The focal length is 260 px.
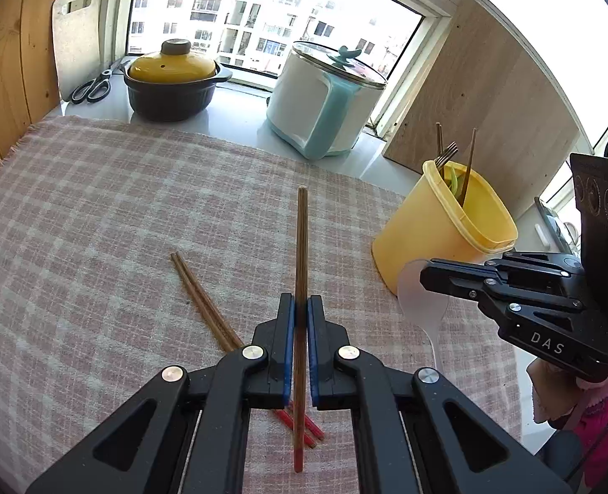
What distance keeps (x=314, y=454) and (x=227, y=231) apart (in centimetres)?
24.1

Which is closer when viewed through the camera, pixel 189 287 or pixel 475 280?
pixel 475 280

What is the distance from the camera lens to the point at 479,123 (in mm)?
418

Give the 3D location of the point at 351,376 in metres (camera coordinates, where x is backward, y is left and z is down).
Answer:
(-0.075, -0.015, 0.042)

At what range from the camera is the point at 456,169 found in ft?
0.877

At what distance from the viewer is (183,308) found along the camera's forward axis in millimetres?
209

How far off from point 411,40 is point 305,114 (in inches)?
13.42

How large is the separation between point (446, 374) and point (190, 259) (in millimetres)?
328

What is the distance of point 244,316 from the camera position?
227 millimetres

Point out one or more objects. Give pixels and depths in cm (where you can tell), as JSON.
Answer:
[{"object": "yellow utensil container", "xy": [445, 240], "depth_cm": 21.6}, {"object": "clear plastic spoon", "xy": [417, 299]}, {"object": "brown chopstick", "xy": [301, 249], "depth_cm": 13.1}]

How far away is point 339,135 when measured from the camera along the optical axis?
1.216ft

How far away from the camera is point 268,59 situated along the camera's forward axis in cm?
45.9

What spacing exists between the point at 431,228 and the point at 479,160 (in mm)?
429

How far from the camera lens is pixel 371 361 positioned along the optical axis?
3.01 inches

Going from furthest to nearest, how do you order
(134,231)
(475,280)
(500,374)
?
(500,374)
(134,231)
(475,280)

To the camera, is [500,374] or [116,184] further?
[500,374]

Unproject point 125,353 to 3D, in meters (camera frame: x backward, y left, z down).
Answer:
(-0.166, 0.150, 0.092)

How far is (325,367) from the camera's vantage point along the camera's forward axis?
0.256 ft
